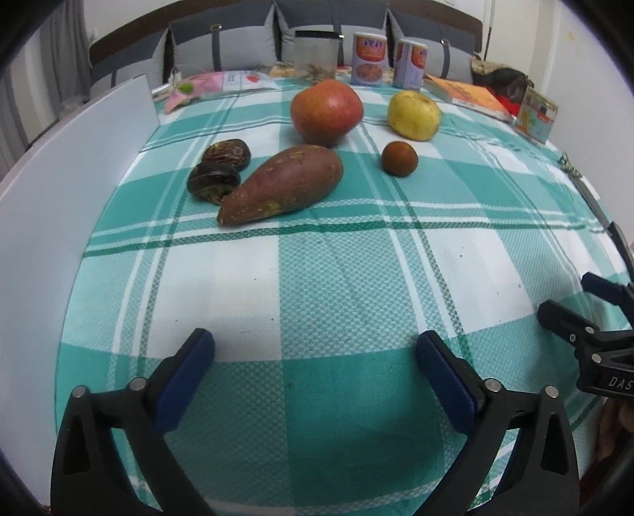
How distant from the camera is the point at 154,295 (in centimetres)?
12.4

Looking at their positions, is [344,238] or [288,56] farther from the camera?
[288,56]

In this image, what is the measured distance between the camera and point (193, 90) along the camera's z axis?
0.321m

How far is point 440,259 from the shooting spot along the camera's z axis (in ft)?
0.457

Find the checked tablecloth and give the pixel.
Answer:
(317,278)

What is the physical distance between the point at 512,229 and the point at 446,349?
0.501ft

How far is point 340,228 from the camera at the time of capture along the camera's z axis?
153 mm

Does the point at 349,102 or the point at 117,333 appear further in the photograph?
the point at 349,102

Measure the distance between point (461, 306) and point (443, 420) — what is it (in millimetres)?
65

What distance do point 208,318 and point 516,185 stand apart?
1.076 ft

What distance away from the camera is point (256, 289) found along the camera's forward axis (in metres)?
0.128

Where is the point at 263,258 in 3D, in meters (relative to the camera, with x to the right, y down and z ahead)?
(-0.029, -0.002, 0.139)

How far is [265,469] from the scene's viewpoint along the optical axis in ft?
0.244

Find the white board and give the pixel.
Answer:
[79, 199]

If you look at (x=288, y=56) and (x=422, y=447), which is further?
(x=288, y=56)

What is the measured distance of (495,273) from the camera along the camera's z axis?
0.133m

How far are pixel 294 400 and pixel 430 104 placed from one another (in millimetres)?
291

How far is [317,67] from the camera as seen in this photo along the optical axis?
35.4 centimetres

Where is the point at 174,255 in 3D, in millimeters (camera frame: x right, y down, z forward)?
(-90, -5, 141)
